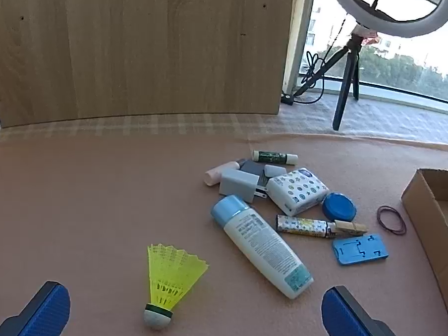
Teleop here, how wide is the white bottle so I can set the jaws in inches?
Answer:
roughly 1.8 inches
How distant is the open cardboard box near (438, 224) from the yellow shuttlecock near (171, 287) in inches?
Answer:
Roughly 14.1 inches.
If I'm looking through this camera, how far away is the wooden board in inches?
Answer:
Roughly 16.3 inches.
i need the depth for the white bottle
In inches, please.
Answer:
Around 12.8 inches.
